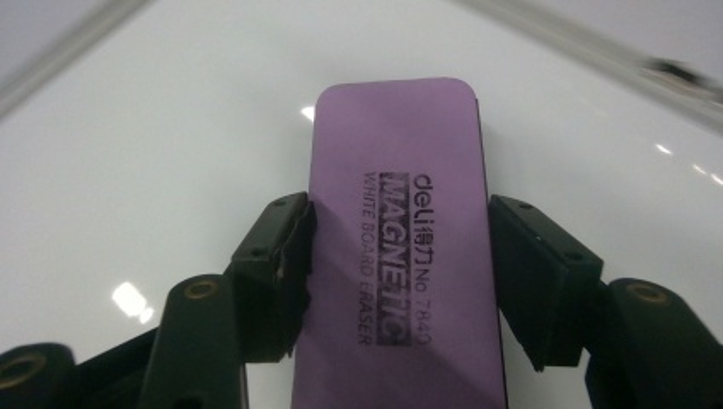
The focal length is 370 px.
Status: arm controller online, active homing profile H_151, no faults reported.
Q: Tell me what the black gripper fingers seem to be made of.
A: The fingers seem to be made of black plastic with metal inserts at the joints.
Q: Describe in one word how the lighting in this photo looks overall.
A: Dim
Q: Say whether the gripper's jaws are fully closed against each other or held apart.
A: The jaws are held apart, with an object between them.
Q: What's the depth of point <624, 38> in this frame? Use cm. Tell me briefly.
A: It's 16.1 centimetres away.
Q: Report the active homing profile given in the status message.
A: The active homing profile is H_151.
